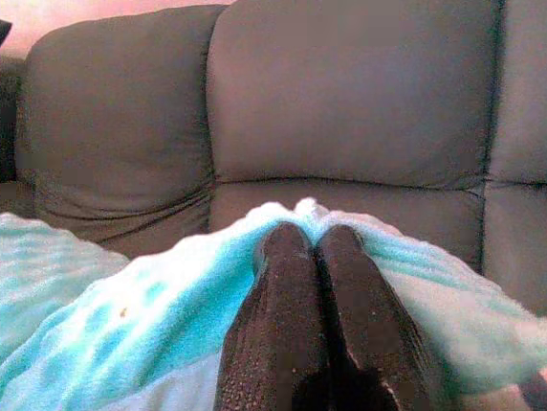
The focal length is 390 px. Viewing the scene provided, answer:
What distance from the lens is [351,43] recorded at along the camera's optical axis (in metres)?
0.63

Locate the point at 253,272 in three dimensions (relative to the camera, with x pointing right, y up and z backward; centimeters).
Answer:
(-0.5, -1.7, -10.0)

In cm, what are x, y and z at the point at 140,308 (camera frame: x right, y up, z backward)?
(-3.8, -2.9, -11.1)

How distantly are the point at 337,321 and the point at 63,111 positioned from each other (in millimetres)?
983

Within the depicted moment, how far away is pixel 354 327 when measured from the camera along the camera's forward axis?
6.1cm

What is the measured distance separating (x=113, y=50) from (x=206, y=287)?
2.877 ft

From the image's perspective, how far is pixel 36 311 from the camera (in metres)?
0.15

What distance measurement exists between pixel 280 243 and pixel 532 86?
0.61m

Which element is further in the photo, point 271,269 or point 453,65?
point 453,65

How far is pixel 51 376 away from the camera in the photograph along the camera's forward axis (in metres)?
0.11

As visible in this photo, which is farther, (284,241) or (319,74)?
(319,74)

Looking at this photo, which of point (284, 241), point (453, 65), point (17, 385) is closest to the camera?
point (284, 241)

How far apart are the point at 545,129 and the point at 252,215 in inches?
23.33

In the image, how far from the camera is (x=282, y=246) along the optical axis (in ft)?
0.29

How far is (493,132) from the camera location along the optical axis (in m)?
0.59

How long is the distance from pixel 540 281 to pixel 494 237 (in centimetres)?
8.6

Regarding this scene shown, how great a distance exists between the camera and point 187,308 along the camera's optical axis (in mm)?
100

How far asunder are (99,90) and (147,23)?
175 millimetres

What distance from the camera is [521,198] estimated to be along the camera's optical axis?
0.59 meters

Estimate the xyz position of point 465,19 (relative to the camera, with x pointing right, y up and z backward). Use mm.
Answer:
(282, 273, -572)

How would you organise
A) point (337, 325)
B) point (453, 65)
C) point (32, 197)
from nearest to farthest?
point (337, 325)
point (453, 65)
point (32, 197)

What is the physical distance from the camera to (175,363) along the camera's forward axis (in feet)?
0.33

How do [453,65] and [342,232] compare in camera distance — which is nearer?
[342,232]
